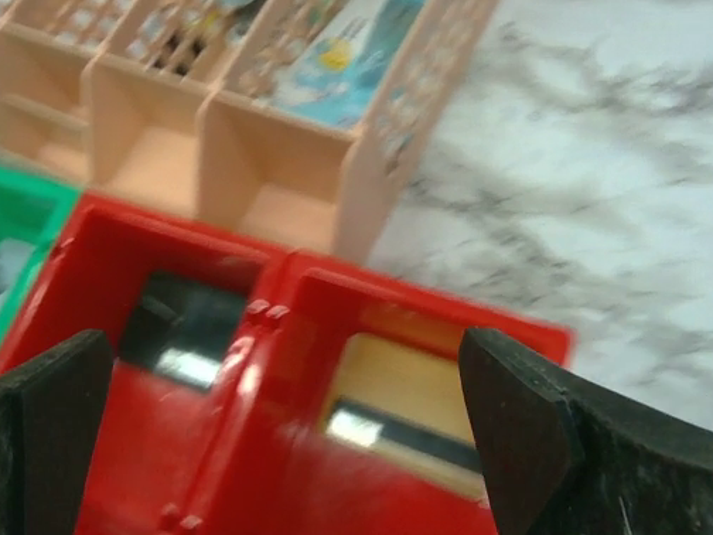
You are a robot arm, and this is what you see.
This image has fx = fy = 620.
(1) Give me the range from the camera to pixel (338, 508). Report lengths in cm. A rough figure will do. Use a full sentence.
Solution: Pixel (338, 508) sits 29 centimetres from the camera.
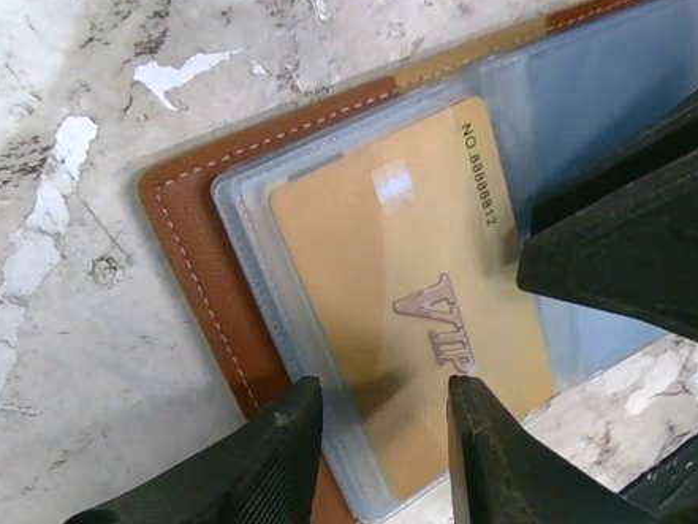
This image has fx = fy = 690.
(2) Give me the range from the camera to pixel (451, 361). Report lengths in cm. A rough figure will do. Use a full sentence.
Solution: Pixel (451, 361) sits 17 centimetres from the camera.
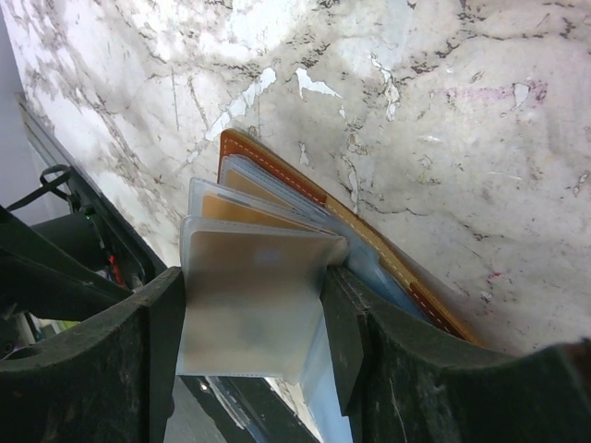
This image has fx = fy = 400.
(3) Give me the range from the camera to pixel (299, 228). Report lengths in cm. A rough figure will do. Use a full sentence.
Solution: Pixel (299, 228) sits 14 centimetres from the camera.
